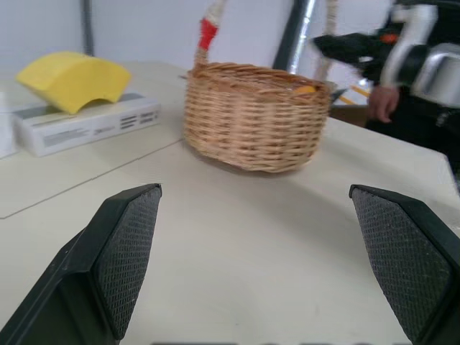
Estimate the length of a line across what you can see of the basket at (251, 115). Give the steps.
Real size ≈ 17.9 cm
Endpoints: (186, 95), (320, 137)
Size in the image = √((320 − 186)² + (137 − 95)²) = 140 px
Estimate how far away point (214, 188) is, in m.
0.33
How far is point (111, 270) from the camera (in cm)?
6.4
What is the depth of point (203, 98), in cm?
33.5
